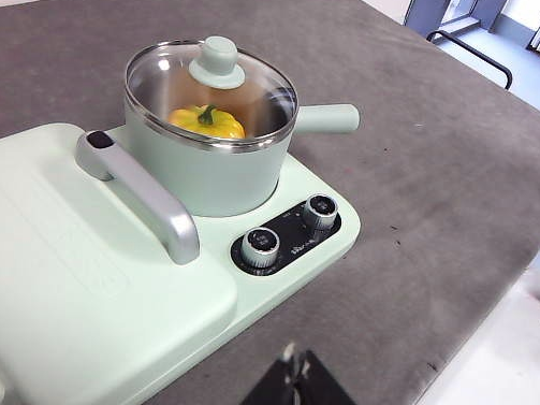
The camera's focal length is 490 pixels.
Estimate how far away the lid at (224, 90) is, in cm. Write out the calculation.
True size ≈ 15.2 cm
Endpoints: (126, 90), (294, 90)
Size in pixels = 294 - 126 = 168 px
Depth = focal length × true size / size in pixels = 490 × 15.2 / 168 = 44.3 cm
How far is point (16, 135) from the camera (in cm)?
43.0
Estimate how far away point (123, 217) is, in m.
0.396
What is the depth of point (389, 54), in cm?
90.2
